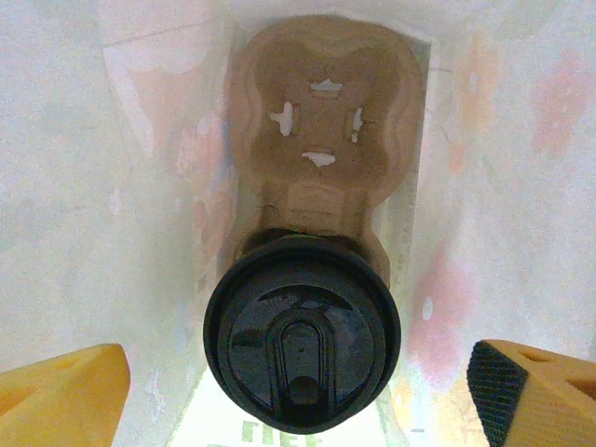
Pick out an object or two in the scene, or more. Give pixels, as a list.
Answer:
- paper bag (140, 167)
- takeout coffee (303, 341)
- cardboard cup tray (326, 85)

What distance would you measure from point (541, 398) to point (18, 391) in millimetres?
99

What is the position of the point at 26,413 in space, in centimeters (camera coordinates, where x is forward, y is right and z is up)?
(6.1, -4.5, -3.2)

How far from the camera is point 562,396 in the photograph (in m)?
0.063

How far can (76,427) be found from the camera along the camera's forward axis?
73 mm

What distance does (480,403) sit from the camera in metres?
0.089

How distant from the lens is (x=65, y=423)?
0.070 meters

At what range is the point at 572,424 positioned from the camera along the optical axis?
0.199 feet

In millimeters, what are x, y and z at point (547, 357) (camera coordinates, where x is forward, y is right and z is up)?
(79, 55, -29)

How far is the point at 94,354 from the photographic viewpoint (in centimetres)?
8.2

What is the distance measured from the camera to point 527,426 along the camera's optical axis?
0.235 feet

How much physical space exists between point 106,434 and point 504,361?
92 millimetres

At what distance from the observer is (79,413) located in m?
0.075
